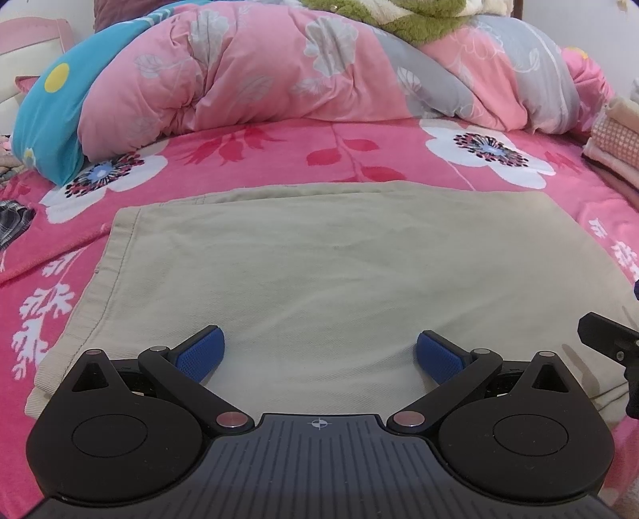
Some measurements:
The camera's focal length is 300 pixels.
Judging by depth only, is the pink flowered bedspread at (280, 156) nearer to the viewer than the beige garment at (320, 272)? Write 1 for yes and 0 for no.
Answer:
0
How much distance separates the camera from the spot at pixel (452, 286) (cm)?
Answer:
17.3 cm
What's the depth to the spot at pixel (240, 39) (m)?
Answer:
0.327 m
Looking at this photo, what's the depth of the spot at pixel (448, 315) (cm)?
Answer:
15.7 cm
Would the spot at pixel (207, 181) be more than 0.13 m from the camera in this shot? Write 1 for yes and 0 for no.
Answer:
1
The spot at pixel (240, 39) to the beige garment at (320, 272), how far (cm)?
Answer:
37.4 cm
